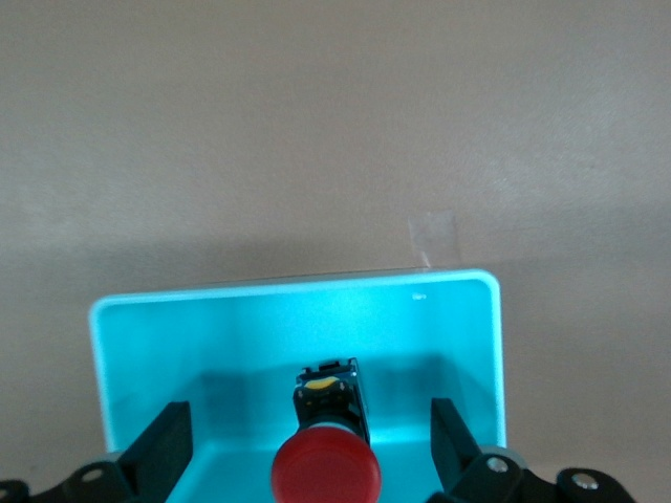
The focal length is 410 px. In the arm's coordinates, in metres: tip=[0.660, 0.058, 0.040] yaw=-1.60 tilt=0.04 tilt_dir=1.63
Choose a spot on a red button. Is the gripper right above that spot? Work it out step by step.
Red button: pixel (326, 465)
Going straight down, the gripper lands at: (313, 409)
Gap right in the picture ≈ 0.007 m
Gap up in the picture ≈ -0.007 m
Picture right, in the arm's axes = (cos(yaw), sin(yaw)) = (cos(-1.60), sin(-1.60)) = (-0.029, -1.000)
Picture up, in the arm's axes = (-sin(yaw), cos(yaw)) = (1.000, -0.029)
Move = gap right * picture right + gap up * picture up = 0.007 * (-0.029, -1.000) + (-0.007) * (1.000, -0.029) = (-0.007, -0.007) m
New position = tip + move = (0.660, 0.058) + (-0.007, -0.007) = (0.653, 0.051) m
Distance to move = sqrt((-0.007)^2 + (-0.007)^2) = 0.010 m
Lined up (within 0.02 m)? 0.010 < 0.02, so yes
